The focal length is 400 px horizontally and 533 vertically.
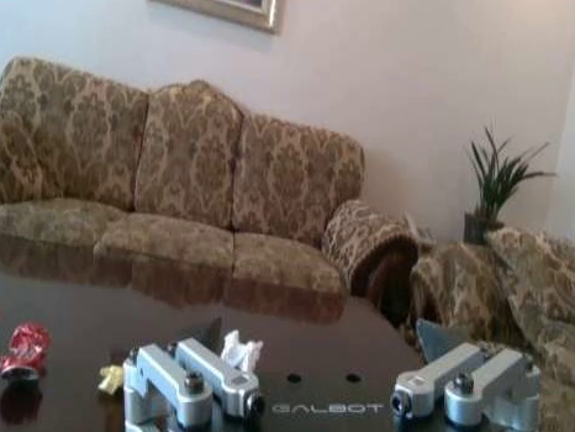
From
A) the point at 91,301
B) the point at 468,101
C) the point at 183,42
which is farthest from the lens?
the point at 468,101

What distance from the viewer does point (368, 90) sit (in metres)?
2.640

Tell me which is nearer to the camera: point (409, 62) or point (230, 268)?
point (230, 268)

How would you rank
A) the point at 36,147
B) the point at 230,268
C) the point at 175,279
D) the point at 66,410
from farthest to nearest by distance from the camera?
the point at 36,147 → the point at 230,268 → the point at 175,279 → the point at 66,410

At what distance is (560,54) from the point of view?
2.803m

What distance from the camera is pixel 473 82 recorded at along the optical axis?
2.735 m

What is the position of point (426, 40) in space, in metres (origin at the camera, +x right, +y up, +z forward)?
(0.941, 0.893, 2.658)

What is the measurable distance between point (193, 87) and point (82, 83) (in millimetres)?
585

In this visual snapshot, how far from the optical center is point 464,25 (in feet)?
8.803

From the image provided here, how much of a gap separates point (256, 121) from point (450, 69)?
140.3 centimetres

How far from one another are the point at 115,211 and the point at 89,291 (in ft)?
3.559

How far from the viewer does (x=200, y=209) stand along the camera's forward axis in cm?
221.1

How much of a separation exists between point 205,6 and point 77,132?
3.044 ft

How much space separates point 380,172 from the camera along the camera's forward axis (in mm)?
2711

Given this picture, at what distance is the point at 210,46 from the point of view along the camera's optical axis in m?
2.476

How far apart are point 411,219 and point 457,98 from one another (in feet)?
2.387

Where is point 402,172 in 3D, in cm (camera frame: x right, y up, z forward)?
(79.5, 22.9, 273.3)

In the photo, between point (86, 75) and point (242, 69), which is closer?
point (86, 75)

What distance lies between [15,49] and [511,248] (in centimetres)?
269.9

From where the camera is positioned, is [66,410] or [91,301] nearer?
[66,410]

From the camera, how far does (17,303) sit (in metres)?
0.914

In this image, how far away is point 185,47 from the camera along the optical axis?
2.458 m

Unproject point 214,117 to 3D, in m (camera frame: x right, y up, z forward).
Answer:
(-0.412, 0.420, 2.266)
